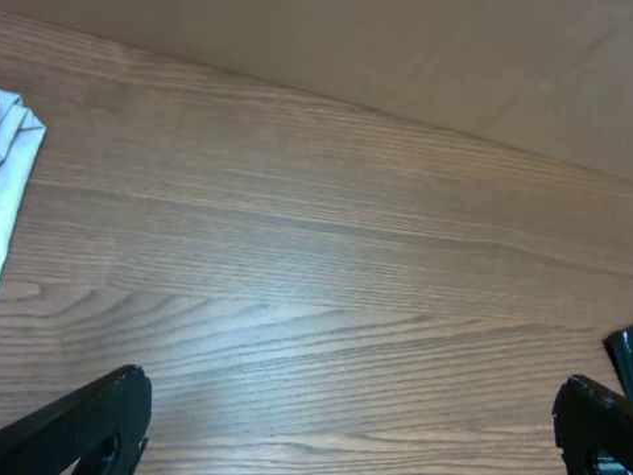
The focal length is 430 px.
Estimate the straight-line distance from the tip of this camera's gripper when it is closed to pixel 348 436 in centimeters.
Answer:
35.1

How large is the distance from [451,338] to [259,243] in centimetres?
24.1

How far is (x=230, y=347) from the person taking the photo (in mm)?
399

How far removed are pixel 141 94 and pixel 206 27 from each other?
94 mm

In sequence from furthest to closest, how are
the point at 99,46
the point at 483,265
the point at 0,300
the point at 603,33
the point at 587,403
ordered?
the point at 483,265, the point at 99,46, the point at 603,33, the point at 0,300, the point at 587,403

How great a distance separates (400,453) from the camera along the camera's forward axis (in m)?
0.42

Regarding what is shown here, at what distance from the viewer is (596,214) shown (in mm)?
627

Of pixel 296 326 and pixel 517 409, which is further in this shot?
pixel 517 409

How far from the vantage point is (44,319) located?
1.188 feet

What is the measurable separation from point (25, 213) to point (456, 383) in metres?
0.45

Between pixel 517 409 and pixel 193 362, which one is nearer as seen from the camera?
pixel 193 362

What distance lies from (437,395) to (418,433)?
0.147 feet

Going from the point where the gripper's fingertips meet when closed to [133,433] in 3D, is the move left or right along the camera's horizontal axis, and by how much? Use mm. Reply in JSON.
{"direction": "left", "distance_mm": 46}

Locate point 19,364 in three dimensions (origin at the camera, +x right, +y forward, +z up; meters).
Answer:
(-0.226, 0.348, -0.098)

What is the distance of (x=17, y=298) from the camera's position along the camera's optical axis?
0.36 meters

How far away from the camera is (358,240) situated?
1.562 ft

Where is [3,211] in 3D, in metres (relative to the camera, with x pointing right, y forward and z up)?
(-0.248, 0.363, 0.020)

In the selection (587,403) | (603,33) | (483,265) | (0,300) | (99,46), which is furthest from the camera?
(483,265)

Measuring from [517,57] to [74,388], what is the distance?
509 millimetres

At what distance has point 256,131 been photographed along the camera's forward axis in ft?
1.57

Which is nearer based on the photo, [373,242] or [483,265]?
[373,242]

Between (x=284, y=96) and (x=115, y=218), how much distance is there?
0.23 m

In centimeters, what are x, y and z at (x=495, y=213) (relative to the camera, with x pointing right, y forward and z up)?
(24.1, 55.7, 3.3)

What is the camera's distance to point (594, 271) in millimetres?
587

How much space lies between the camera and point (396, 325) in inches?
18.10

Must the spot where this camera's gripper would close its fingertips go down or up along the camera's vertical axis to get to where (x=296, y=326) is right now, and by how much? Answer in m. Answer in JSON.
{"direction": "down", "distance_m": 0.053}

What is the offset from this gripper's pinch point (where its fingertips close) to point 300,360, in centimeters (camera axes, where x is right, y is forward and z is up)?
(-2.3, 32.1, -8.5)
